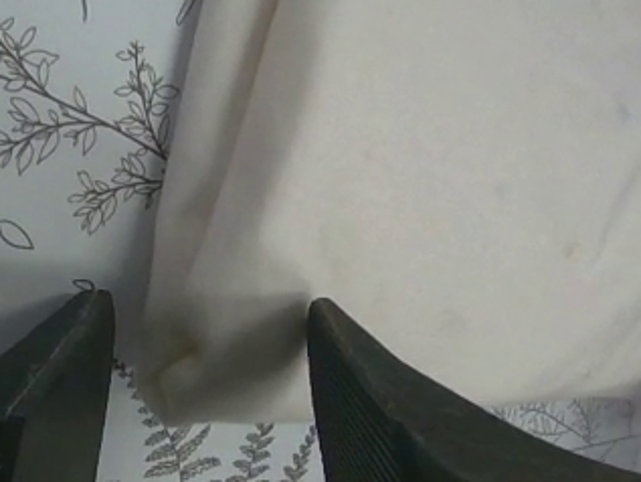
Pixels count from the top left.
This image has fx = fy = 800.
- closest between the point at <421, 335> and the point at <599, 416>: point at <421, 335>
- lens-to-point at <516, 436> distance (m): 0.086
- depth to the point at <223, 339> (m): 0.149
